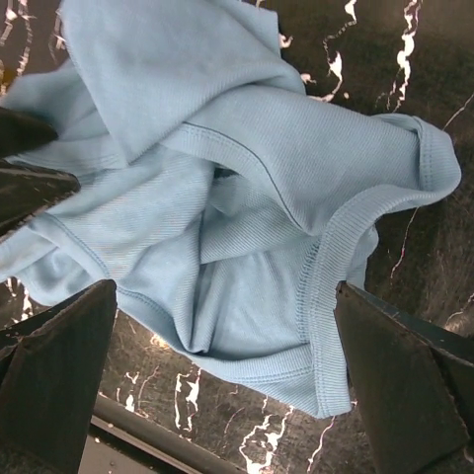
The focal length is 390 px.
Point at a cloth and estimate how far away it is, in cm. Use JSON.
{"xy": [235, 193], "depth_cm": 24.5}
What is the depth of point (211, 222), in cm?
25.4
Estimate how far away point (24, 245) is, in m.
0.306
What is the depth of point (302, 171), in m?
0.211
